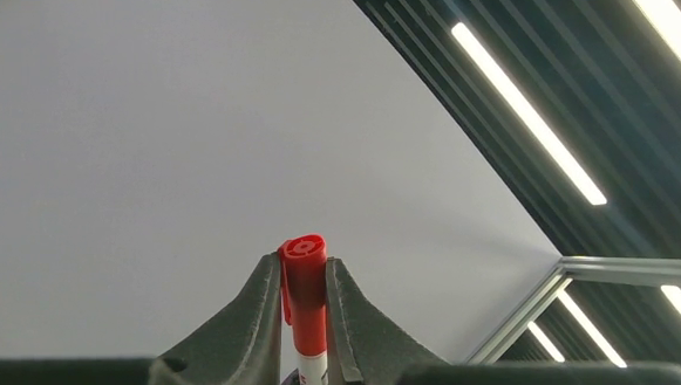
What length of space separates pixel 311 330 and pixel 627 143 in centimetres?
246.7

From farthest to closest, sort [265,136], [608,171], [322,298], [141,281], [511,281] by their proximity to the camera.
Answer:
1. [608,171]
2. [511,281]
3. [265,136]
4. [141,281]
5. [322,298]

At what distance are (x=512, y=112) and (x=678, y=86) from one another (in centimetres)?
88.7

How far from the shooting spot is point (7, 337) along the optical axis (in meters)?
0.739

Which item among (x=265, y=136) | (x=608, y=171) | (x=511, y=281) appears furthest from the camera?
(x=608, y=171)

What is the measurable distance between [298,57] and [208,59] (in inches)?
6.07

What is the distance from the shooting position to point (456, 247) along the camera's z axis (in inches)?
36.07

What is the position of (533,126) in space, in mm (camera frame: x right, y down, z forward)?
(986, -335, 2634)

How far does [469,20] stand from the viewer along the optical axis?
2517 mm

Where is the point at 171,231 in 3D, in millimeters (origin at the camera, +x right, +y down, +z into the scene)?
(-279, 64, 815)

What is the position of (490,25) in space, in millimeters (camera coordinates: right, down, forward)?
(703, -789, 2422)

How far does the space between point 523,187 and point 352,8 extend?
2.446 meters

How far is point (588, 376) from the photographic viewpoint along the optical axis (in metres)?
0.034

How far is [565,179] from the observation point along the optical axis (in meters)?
2.727

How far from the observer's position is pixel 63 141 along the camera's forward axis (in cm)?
79.0

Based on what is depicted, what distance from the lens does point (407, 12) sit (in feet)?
9.328

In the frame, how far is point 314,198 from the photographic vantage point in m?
0.870

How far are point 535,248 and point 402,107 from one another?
0.362m

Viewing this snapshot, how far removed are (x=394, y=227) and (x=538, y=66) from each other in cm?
180.0

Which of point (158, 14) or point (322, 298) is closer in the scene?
point (322, 298)

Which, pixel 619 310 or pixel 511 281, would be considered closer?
pixel 511 281

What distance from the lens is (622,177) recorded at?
7.903 feet

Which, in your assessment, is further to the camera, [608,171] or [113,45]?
[608,171]
